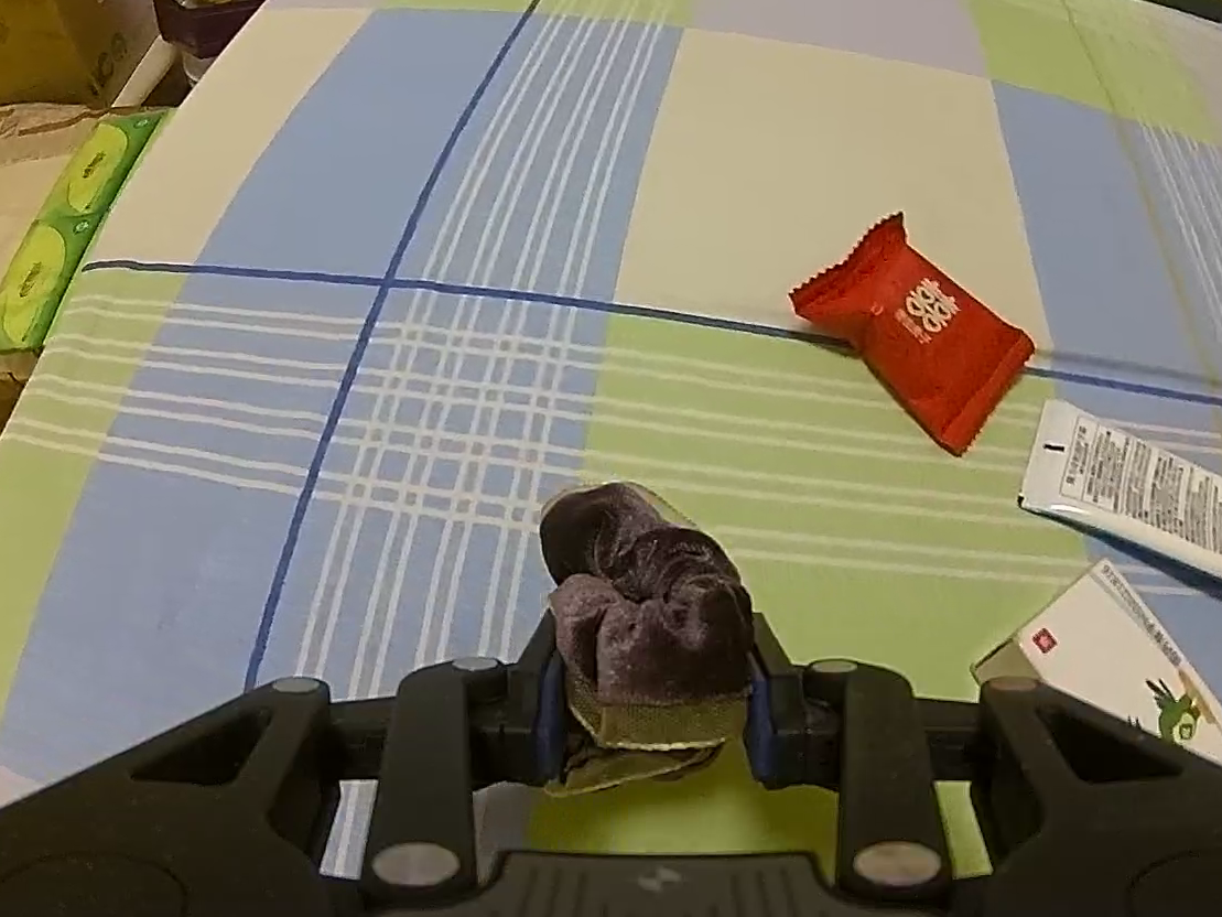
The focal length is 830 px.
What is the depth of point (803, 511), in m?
0.215
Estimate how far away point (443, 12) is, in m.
0.337
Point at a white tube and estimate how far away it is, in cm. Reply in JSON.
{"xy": [1211, 513], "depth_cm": 21.2}
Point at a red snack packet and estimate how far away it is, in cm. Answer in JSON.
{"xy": [914, 328], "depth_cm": 23.0}
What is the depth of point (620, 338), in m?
0.242
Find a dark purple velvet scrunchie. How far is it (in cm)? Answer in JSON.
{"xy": [648, 599], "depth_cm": 13.3}
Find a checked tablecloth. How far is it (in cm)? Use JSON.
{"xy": [482, 191], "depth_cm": 27.2}
